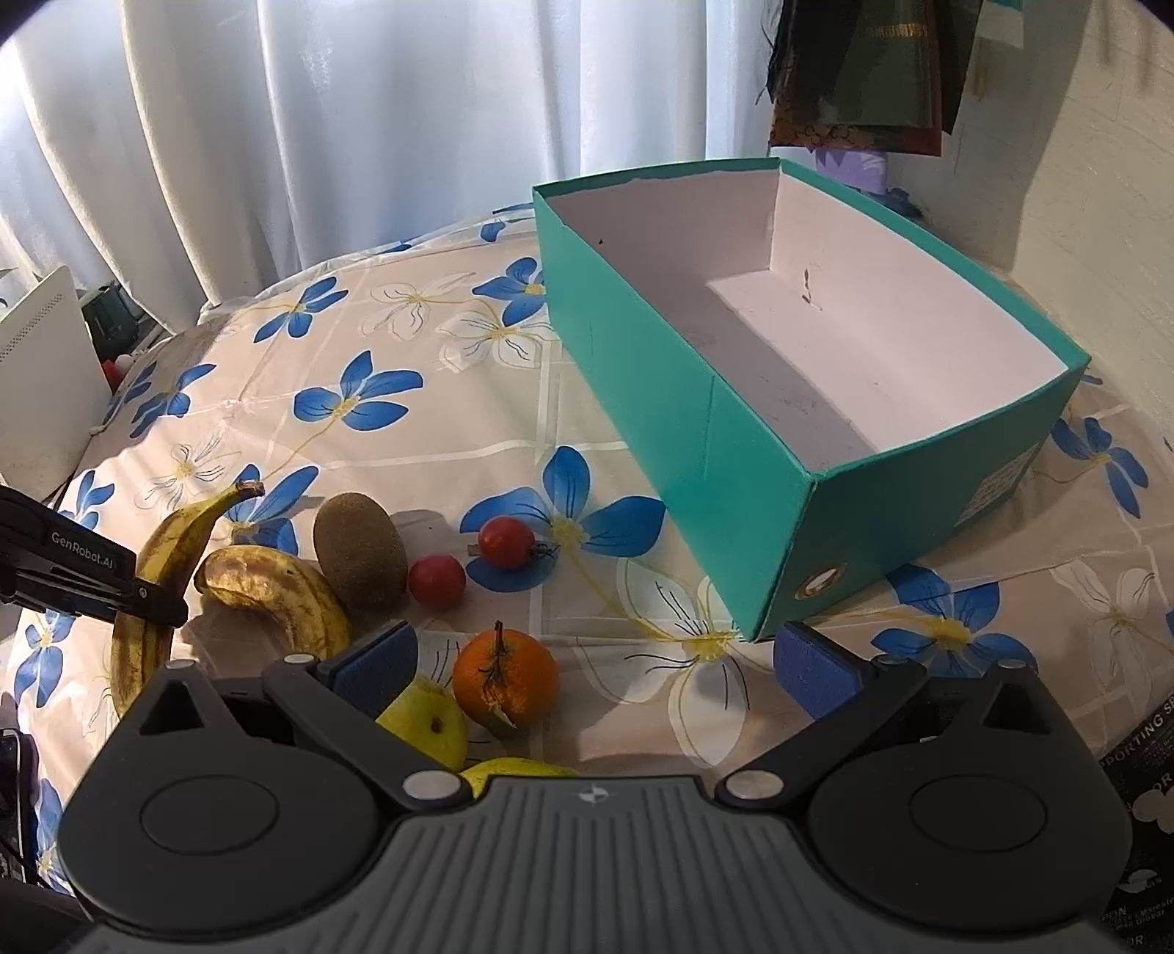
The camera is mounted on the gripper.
The orange measures 4 centimetres across.
The range from the camera to the small red tomato at 434,577 is 24 centimetres.
From the camera's viewpoint, the closer of the flowered cloth and the orange is the orange.
